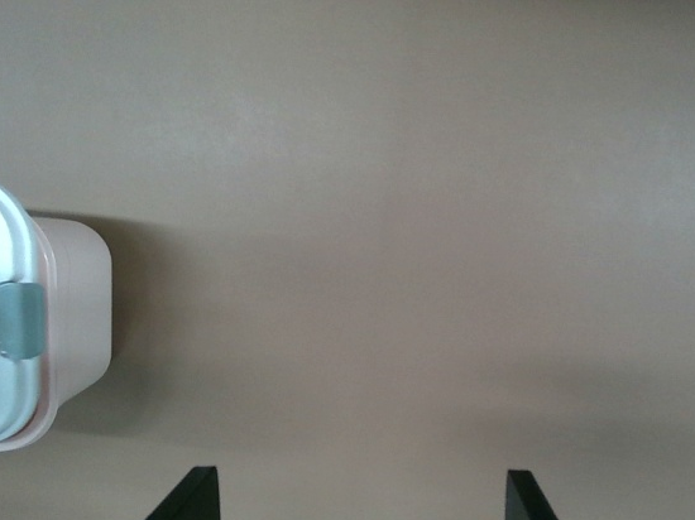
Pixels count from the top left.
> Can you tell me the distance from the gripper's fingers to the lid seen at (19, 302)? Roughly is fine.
Around 16 inches.
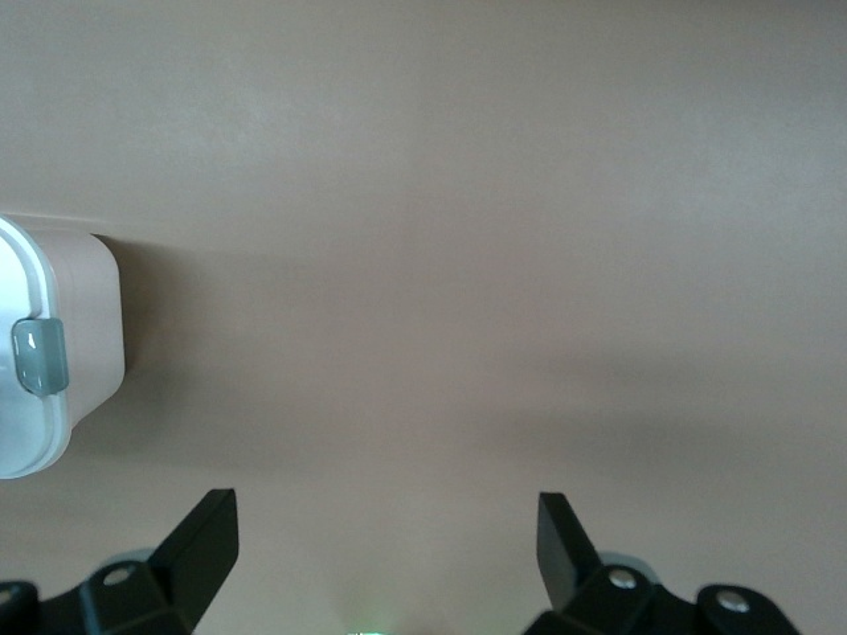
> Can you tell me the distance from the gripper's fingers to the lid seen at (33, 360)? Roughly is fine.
Around 16 inches.
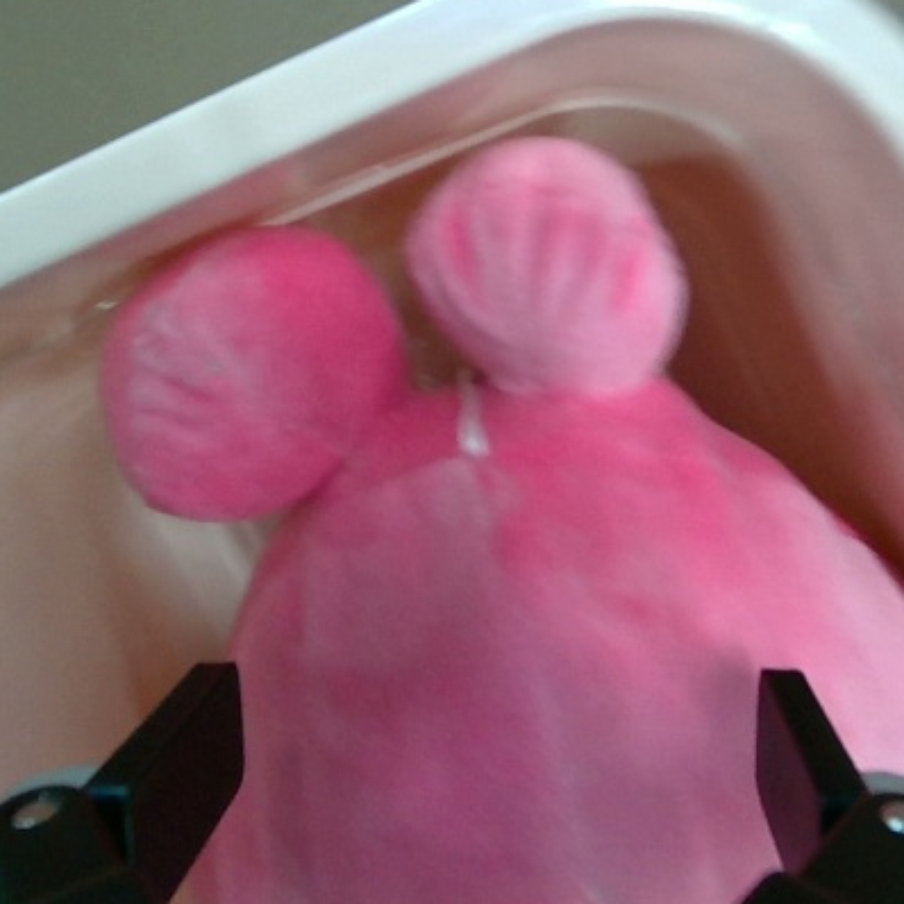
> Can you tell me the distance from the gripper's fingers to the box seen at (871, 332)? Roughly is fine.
Around 4 inches.
